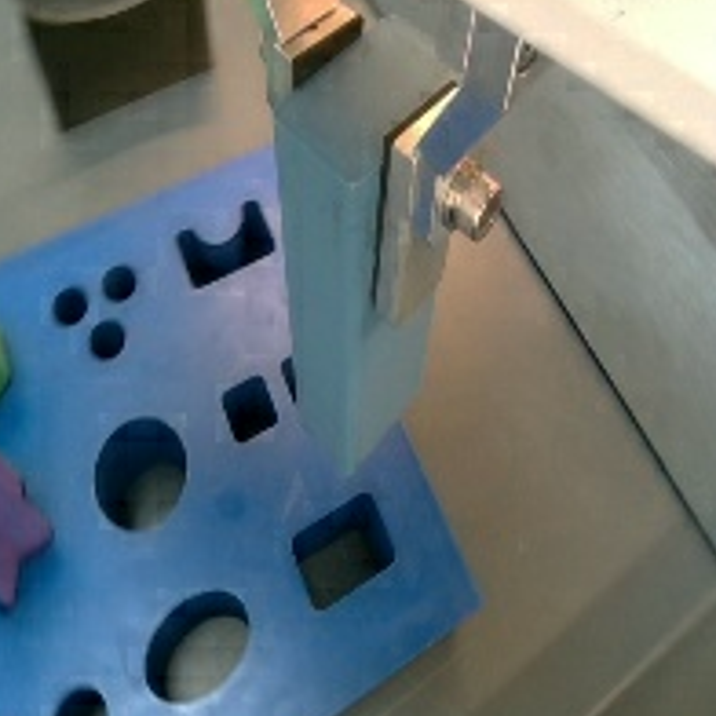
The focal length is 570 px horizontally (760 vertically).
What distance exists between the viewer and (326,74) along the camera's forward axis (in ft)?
0.441

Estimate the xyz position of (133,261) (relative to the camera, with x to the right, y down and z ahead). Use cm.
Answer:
(-12.3, -4.0, 30.6)

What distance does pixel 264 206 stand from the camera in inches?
12.96

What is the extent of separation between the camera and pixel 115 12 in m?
0.365

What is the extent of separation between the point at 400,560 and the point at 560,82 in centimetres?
27.2

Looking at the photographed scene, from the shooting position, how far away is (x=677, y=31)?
0.216 ft

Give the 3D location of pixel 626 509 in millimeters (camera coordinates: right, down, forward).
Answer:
(155, 66, 340)

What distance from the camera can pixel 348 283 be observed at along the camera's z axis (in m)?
0.141

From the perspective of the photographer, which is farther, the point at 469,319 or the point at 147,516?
the point at 469,319

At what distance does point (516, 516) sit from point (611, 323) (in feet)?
0.380

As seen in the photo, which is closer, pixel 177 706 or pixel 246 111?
pixel 177 706

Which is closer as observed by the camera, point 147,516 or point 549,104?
point 147,516

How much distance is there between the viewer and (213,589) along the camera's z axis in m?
0.251

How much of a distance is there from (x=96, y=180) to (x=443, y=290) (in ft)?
0.800

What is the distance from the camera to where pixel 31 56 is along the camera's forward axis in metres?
0.418

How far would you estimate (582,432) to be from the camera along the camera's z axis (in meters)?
0.356

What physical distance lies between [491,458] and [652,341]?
0.113 metres
